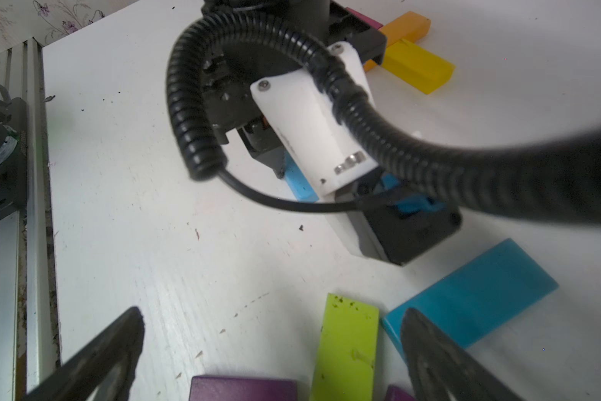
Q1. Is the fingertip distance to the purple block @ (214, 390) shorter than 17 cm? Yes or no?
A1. Yes.

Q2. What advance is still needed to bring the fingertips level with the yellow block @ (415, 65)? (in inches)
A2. 7.9 in.

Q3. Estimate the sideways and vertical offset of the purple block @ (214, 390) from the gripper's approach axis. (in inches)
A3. 1.1 in to the left and 2.9 in down.

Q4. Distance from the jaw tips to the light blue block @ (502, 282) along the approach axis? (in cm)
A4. 4.2 cm.

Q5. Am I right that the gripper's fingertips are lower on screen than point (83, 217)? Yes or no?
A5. Yes.

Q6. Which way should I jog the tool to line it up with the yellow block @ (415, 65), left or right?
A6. Right.

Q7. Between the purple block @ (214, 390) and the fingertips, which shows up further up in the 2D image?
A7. The fingertips.

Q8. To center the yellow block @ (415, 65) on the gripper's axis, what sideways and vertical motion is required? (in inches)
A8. 5.5 in to the right and 2.6 in up.

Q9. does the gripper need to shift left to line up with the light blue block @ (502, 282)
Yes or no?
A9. No.

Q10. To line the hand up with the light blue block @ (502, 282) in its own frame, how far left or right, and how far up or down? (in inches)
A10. 5.2 in to the right and 1.1 in down.

